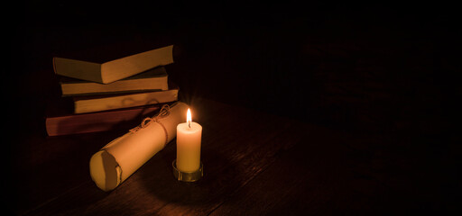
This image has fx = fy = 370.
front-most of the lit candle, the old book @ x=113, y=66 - The lit candle
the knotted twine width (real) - 3.0 inches
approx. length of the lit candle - 3.7 inches
